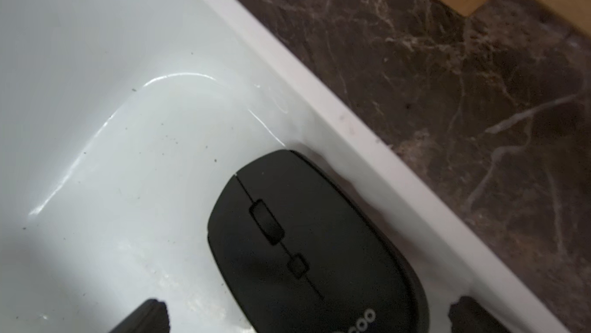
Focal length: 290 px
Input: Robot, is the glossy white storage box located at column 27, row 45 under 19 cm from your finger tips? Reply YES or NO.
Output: YES.
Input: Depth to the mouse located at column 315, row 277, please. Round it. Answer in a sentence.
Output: I'd estimate 10 cm.
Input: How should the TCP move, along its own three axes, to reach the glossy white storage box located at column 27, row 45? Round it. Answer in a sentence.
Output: Move 9 cm to the left, 7 cm up and 4 cm forward.
